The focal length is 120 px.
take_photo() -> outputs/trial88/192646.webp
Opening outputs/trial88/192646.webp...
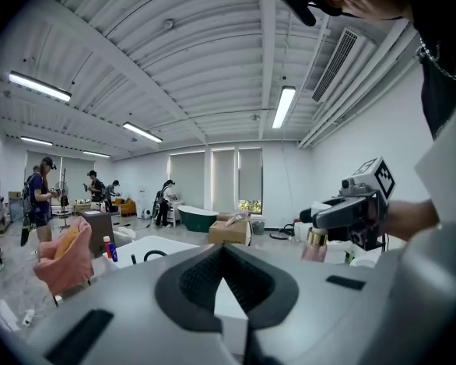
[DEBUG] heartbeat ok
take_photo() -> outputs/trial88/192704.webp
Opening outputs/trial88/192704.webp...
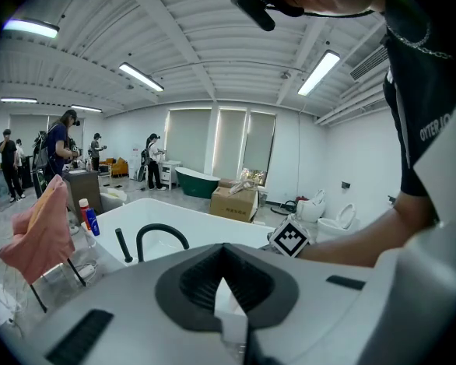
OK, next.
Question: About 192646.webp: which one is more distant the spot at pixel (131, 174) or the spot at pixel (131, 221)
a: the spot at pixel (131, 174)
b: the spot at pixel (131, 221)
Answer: a

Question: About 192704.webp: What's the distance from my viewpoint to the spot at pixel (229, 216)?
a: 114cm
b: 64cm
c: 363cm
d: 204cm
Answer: d

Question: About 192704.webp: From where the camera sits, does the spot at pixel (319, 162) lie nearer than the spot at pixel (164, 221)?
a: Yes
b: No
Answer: b

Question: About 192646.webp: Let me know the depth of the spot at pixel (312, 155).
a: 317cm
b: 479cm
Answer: a

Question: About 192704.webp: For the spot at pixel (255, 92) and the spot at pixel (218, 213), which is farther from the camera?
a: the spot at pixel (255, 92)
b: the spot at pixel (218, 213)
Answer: a

